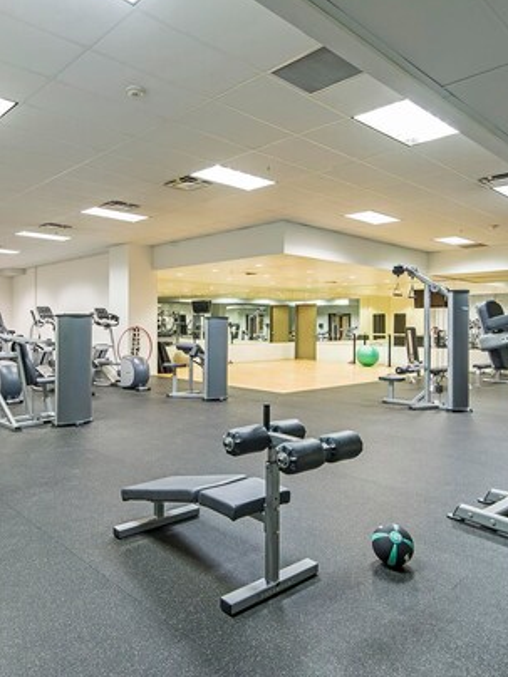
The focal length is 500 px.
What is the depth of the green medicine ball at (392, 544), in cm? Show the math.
Opposite edges: (393, 524), (394, 570)
True span ≈ 21.5 cm
Apparent span = sqrt((394 - 393)^2 + (570 - 524)^2) = 46 px
Distance = focal length * true span / apparent span = 500 * 21.5 / 46 = 233.7 cm
